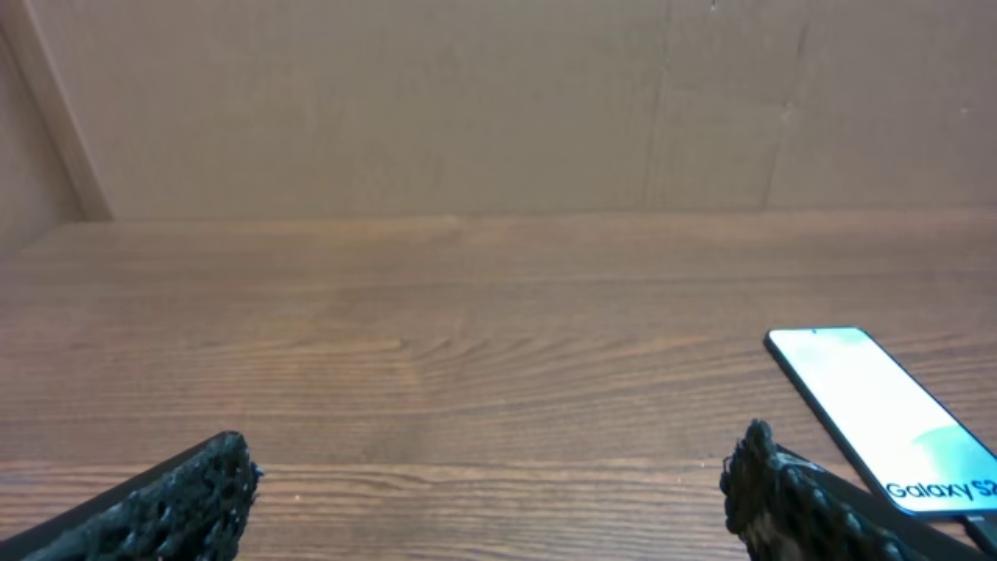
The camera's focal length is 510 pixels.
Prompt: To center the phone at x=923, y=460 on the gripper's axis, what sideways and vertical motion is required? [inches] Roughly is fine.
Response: 9in right, 6in down.

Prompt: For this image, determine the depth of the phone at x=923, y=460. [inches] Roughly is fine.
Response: 11in.

